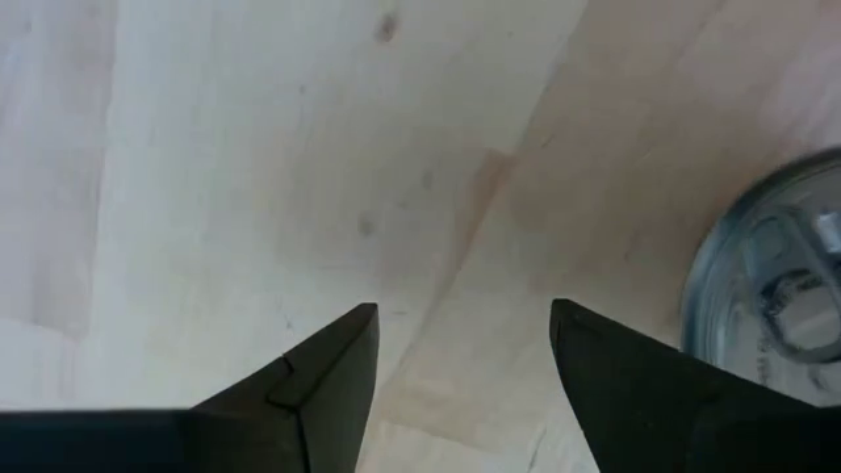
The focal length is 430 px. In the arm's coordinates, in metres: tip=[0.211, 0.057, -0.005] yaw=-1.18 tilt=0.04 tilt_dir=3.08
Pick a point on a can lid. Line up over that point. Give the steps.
Can lid: pixel (778, 284)
Spot straight below the gripper: (461, 299)
Error right in the picture ≈ 0.083 m
Error up in the picture ≈ 0.006 m
Picture right, in the arm's axes = (cos(yaw), sin(yaw)) = (cos(-1.18), sin(-1.18)) = (0.381, -0.925)
Picture up, in the arm's axes = (-sin(yaw), cos(yaw)) = (0.925, 0.381)
Move = error right × picture right + error up × picture up = 0.083 × (0.381, -0.925) + 0.006 × (0.925, 0.381) = (0.037, -0.074) m
New position = tip + move = (0.211, 0.057) + (0.037, -0.074) = (0.248, -0.017) m
Length of the move = √(0.037² + (-0.074)²) = 0.083 m
Lined up before moving (within 0.02 m)? 0.083 ≥ 0.02, so no
